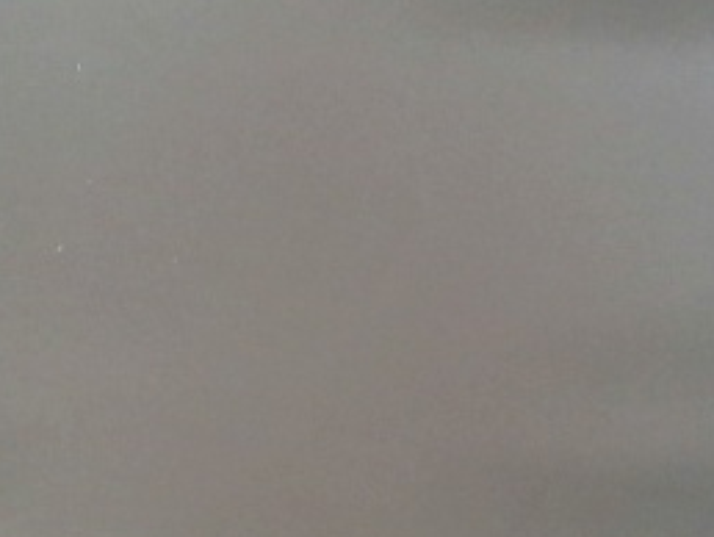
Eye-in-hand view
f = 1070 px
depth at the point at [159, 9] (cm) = 53.3
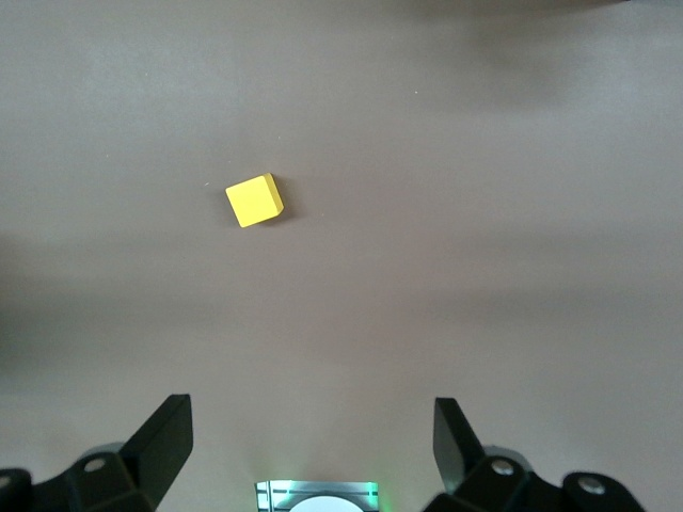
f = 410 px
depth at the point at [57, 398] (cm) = 62.8
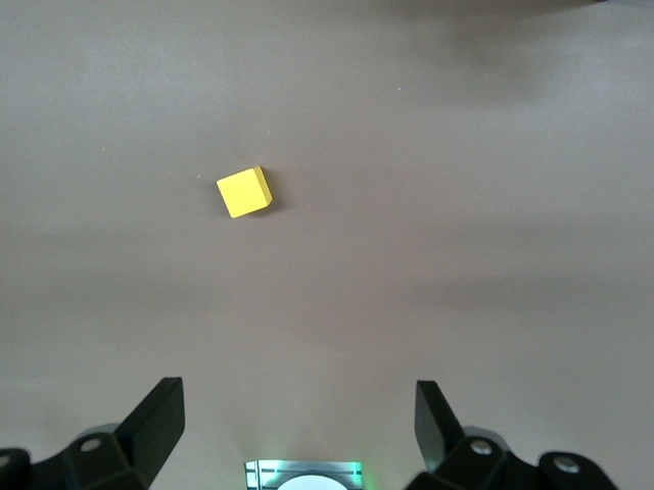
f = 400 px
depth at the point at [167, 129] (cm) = 51.3
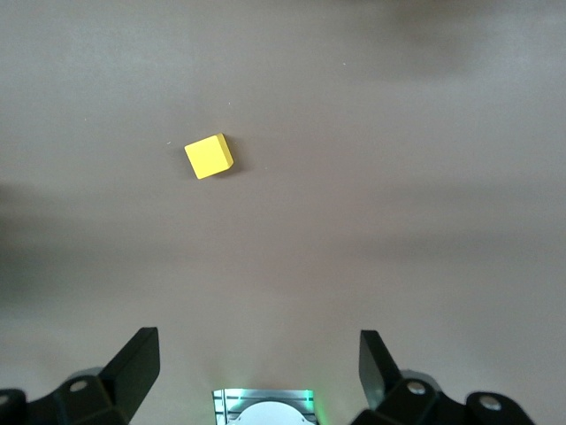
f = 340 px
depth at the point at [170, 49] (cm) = 48.3
